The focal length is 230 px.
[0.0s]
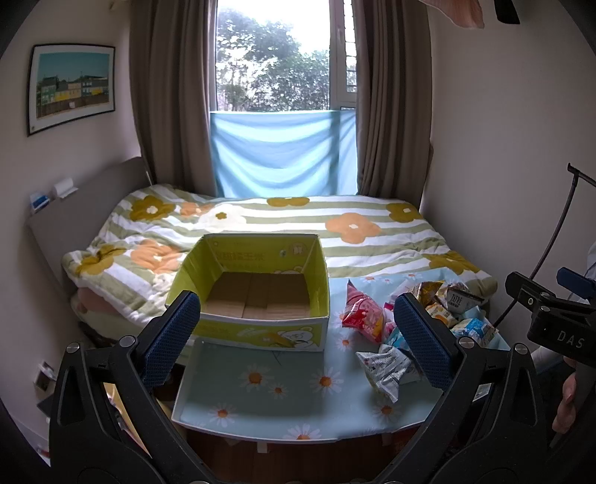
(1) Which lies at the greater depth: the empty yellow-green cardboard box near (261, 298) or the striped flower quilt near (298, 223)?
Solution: striped flower quilt
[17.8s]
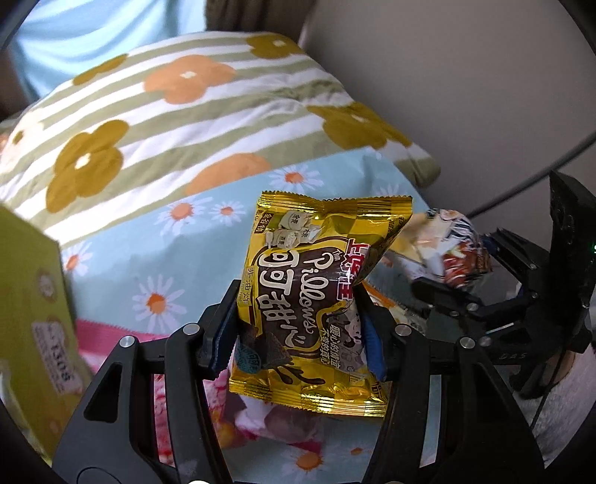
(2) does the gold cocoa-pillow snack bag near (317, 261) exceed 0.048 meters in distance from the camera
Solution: yep
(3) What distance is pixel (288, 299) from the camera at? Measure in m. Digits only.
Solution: 0.09
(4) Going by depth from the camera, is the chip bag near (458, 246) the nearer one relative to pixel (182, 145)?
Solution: yep
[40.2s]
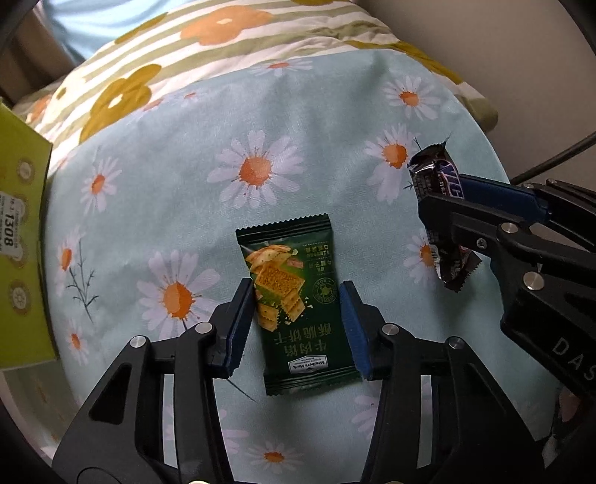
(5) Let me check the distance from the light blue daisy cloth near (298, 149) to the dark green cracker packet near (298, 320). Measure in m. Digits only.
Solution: 0.11
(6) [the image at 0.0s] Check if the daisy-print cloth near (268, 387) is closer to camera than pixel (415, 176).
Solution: yep
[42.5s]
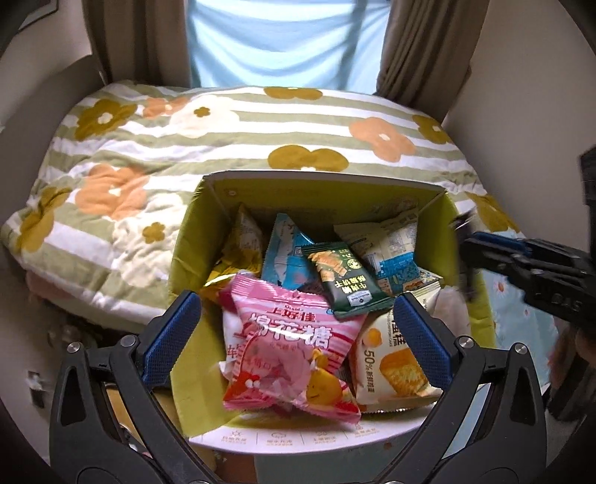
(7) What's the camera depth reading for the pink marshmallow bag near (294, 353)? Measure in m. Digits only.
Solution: 0.14
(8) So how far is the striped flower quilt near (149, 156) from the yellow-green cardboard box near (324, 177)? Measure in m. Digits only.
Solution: 0.70
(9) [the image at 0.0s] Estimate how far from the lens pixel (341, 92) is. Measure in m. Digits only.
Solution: 1.40
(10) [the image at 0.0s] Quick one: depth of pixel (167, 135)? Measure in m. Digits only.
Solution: 1.35
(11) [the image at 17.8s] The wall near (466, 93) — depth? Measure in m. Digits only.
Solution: 0.43
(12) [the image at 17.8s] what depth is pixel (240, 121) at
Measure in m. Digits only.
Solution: 0.51
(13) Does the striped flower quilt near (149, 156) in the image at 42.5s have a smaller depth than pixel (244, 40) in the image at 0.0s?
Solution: yep
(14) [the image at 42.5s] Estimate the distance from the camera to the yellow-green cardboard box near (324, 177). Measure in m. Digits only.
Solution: 0.23
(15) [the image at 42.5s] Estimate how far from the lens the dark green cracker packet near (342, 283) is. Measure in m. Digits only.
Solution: 0.19
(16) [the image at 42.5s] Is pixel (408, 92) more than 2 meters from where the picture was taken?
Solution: nope
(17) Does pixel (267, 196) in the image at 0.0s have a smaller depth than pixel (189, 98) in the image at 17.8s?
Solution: nope
